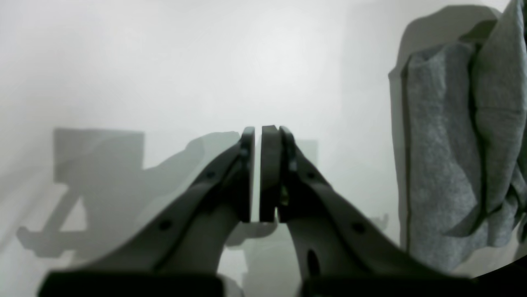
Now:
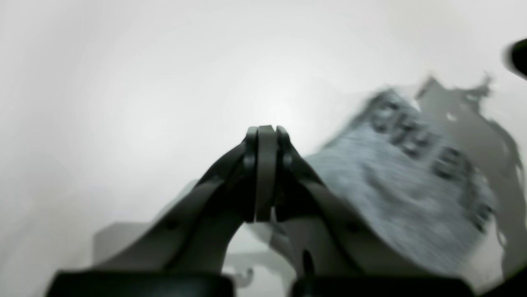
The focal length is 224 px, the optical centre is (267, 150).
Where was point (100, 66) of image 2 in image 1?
out of view
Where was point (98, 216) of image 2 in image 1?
[34, 112]
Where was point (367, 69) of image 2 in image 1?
out of view
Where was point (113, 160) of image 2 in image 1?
[59, 12]
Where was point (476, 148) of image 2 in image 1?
out of view
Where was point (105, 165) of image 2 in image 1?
[43, 19]
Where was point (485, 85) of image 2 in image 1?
out of view
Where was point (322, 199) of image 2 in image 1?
on the gripper
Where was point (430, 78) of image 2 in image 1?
out of view
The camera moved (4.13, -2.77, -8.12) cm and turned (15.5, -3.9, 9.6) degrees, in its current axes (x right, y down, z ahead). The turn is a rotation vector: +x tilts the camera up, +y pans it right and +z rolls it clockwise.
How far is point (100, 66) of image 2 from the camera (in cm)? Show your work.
In image 1: out of view, so can't triangulate
Depth ≈ 21.1 cm
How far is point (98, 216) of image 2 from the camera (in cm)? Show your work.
In image 1: (34, 112)
Lens distortion: too large to triangulate
Depth ≈ 20.6 cm
